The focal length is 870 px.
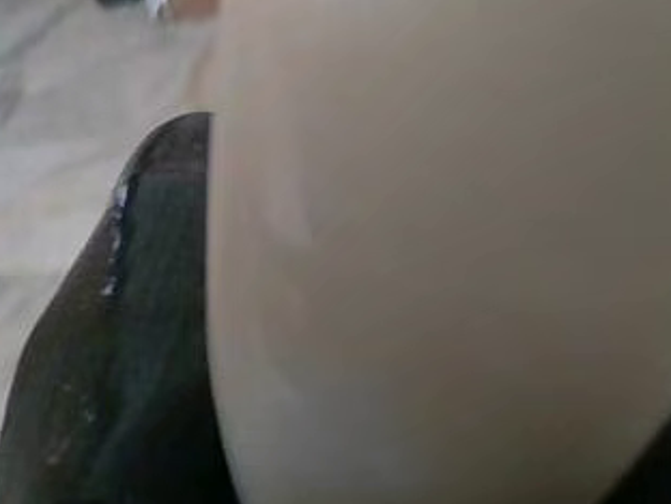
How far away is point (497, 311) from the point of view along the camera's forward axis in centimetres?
6.8

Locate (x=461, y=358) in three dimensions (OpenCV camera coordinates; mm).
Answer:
(9, 8, 70)

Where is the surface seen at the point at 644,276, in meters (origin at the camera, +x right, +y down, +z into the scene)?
(0.022, 0.002, 0.068)

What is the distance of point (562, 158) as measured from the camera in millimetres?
63

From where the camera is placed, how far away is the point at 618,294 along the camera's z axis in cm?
6.8

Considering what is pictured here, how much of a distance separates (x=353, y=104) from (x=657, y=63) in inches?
0.81

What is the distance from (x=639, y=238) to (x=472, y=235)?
0.039ft

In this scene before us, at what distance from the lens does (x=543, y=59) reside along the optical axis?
0.199ft

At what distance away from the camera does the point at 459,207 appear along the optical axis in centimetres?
6.4

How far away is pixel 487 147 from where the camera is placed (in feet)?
0.20

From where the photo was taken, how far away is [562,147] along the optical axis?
0.06m

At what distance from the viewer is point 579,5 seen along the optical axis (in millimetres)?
60

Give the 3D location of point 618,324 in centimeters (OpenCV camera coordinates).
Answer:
(2.1, 0.5, 6.9)

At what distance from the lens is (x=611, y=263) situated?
66mm
